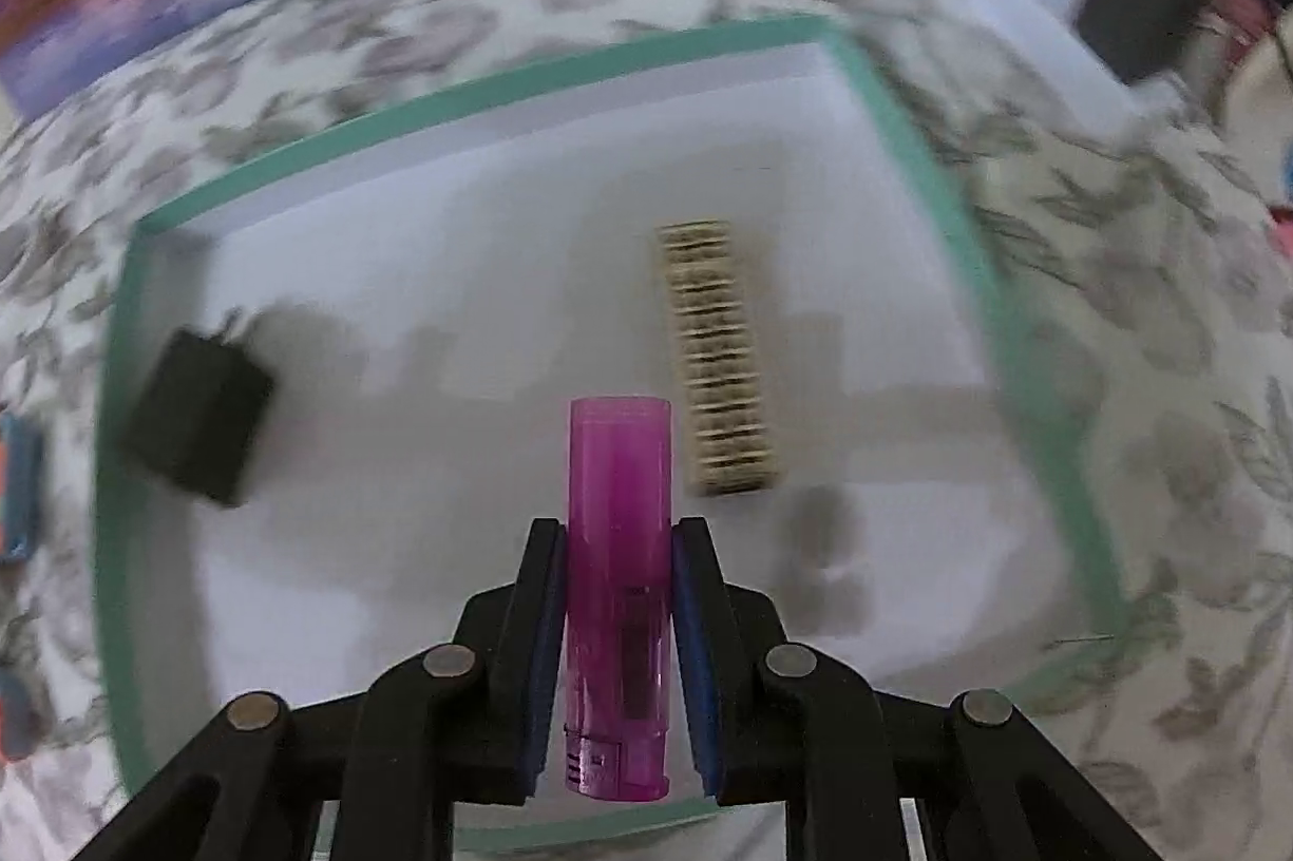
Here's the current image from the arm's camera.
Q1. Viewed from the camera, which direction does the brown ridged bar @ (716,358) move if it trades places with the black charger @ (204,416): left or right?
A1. left

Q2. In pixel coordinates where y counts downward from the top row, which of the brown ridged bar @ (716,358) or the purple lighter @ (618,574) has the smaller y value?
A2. the brown ridged bar

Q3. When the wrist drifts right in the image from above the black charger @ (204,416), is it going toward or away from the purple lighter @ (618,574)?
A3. toward

